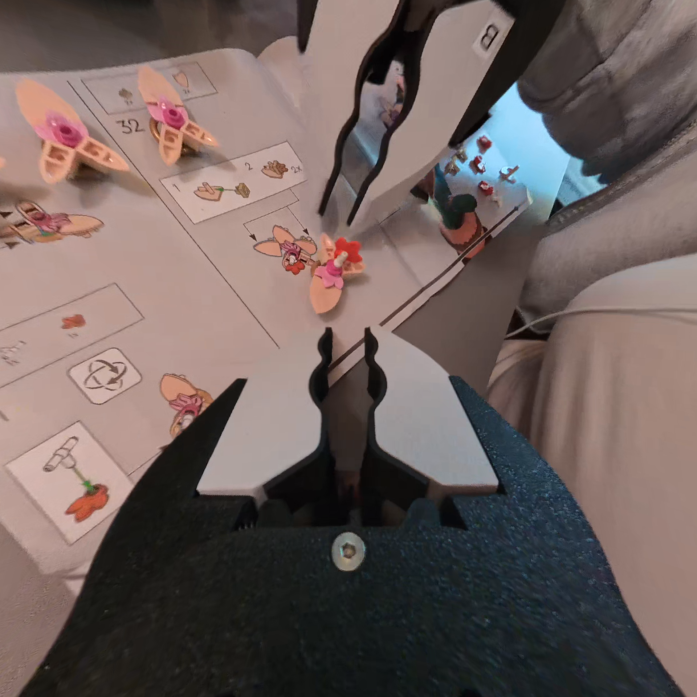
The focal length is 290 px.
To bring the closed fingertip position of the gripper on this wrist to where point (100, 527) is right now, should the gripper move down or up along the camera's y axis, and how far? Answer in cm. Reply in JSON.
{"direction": "down", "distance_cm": 6.7}

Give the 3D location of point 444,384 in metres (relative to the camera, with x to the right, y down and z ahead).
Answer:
(0.030, 0.011, 0.091)

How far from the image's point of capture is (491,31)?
0.344ft

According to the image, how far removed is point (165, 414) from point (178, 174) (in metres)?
0.109

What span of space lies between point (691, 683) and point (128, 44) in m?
0.327

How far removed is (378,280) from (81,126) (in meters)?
0.143

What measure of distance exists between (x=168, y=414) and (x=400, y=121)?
0.494ft

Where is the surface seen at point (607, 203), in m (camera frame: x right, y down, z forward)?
(0.208, -0.116, 0.234)

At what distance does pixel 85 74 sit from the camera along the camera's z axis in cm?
12.8

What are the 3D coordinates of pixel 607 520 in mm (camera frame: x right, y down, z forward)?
(103, 68, 116)

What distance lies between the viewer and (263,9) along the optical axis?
7.35 inches

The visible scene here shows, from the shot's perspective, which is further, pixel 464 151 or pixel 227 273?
pixel 464 151

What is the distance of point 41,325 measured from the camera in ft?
0.331

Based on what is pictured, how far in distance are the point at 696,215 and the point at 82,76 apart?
33.9 cm

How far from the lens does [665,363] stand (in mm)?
131

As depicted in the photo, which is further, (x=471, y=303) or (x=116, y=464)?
(x=471, y=303)

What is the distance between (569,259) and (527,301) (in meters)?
0.054

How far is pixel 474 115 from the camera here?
0.119 metres

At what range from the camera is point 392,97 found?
224 millimetres

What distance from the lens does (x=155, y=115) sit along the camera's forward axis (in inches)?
5.03

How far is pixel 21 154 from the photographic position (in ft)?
0.363

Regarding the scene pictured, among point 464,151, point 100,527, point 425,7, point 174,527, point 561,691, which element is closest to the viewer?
point 561,691

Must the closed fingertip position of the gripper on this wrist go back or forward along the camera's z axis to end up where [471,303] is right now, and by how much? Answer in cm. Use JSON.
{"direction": "forward", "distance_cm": 6.3}

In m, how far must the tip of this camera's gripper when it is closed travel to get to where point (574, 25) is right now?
0.211

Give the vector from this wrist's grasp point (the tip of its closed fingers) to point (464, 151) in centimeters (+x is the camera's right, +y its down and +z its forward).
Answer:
(10.0, -16.1, 10.8)

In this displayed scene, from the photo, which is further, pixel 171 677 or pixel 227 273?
pixel 227 273

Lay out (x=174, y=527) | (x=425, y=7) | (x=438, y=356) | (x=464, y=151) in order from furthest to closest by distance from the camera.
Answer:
(x=464, y=151), (x=438, y=356), (x=425, y=7), (x=174, y=527)
